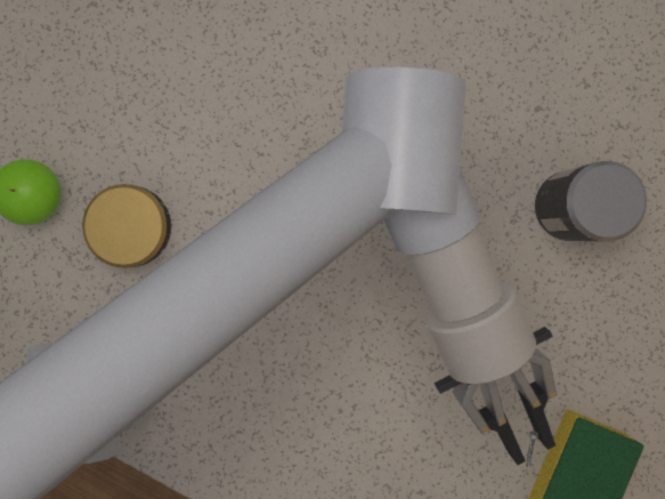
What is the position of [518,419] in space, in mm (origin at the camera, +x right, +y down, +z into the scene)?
(197, 180, 802)

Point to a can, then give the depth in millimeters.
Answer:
[127, 226], 754 millimeters

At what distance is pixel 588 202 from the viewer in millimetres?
689

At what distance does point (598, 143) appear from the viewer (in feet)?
2.622

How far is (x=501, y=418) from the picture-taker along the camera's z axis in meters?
0.593

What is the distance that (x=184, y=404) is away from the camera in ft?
2.603

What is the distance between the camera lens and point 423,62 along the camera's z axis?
793mm

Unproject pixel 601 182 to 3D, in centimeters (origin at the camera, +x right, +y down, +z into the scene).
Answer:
(24.6, -6.1, 68.9)

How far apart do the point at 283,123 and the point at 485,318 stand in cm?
34.6

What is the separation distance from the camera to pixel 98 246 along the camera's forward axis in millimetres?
754

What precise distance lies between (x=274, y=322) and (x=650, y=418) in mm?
413

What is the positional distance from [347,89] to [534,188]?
1.132 ft

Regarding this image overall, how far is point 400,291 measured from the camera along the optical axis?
31.37 inches

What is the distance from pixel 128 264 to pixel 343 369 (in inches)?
9.77

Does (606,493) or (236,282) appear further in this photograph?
(606,493)

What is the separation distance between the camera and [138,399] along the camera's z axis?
424 millimetres

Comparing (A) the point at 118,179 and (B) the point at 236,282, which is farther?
(A) the point at 118,179
